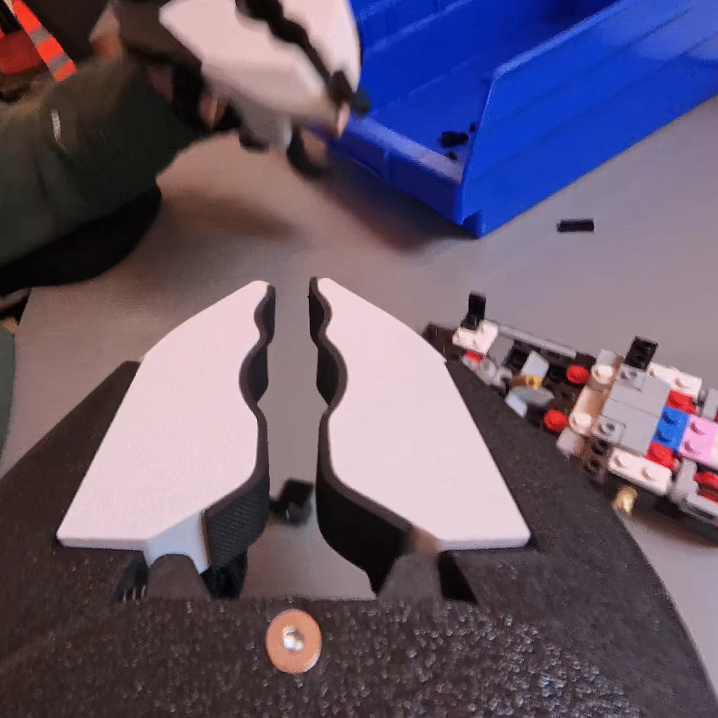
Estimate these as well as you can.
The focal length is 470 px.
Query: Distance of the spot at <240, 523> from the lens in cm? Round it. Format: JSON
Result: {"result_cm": 7}
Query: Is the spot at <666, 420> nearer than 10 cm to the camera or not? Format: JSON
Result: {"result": false}
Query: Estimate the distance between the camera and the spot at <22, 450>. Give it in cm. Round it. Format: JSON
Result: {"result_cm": 25}
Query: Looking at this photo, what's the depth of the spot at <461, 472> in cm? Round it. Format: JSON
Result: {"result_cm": 8}
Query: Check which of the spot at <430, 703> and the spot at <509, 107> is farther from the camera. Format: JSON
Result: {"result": "spot at <509, 107>"}
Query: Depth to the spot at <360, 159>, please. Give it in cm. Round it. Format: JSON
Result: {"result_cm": 31}
